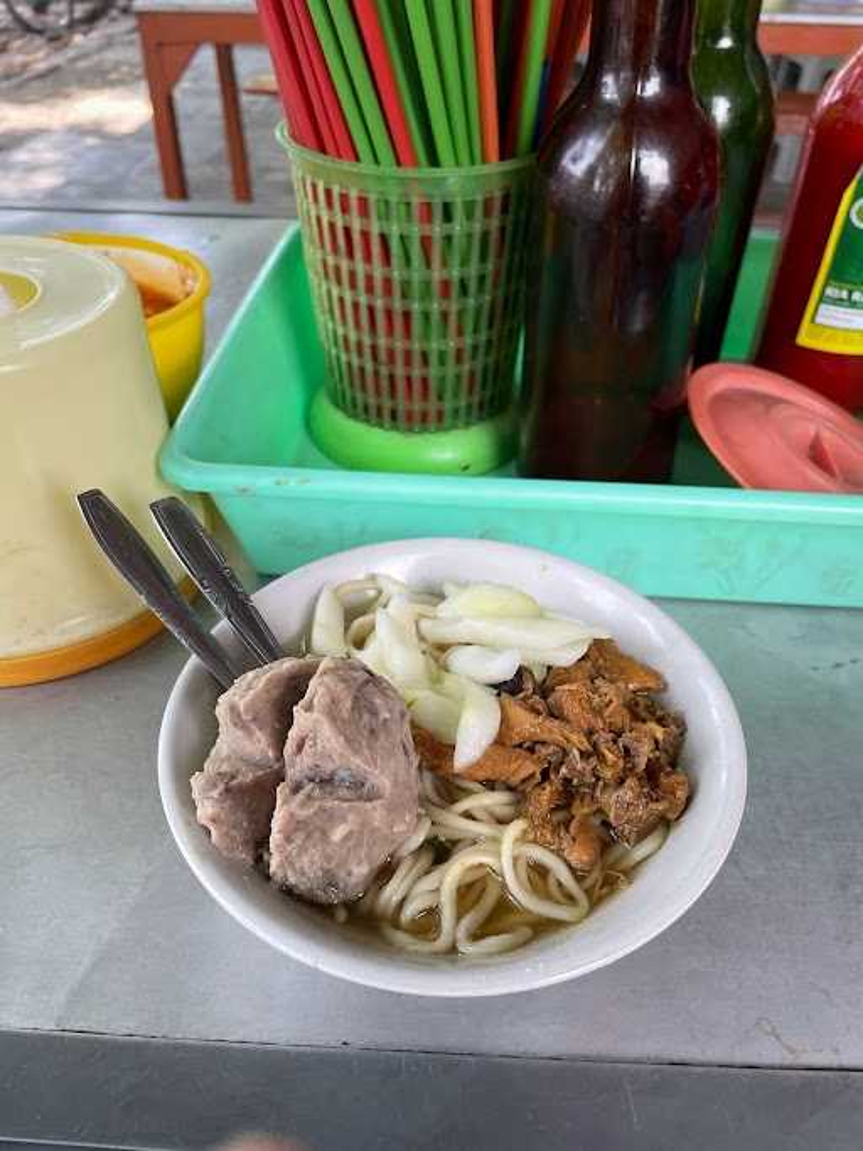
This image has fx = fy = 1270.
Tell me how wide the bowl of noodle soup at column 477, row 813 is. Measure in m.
roughly 0.176 m
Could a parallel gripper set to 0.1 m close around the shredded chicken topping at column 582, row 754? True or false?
True.
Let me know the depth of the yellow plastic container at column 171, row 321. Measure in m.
It's about 0.492 m away.
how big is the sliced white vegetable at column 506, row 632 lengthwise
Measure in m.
Estimated 0.058 m.
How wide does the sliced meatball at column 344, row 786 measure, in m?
About 0.039 m across.
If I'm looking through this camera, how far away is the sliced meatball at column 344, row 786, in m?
It's 0.360 m away.
